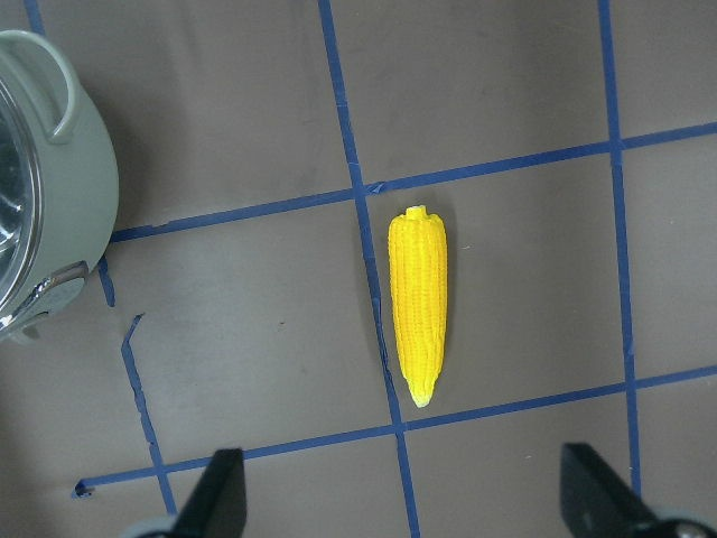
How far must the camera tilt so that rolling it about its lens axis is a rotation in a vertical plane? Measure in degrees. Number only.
78
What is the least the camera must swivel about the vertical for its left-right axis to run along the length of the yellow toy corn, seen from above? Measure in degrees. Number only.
88
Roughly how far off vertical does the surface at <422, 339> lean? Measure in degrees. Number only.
80
